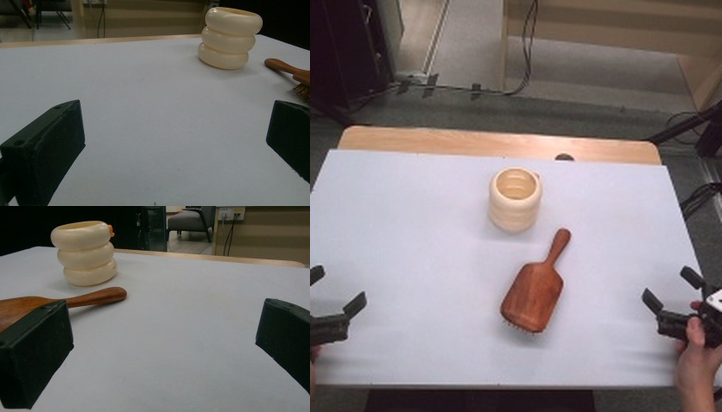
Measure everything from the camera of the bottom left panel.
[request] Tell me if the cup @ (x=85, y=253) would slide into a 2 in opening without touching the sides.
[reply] nope
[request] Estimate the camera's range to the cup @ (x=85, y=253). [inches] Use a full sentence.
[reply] From the viewpoint of this photo, the cup @ (x=85, y=253) is 12.3 in away.
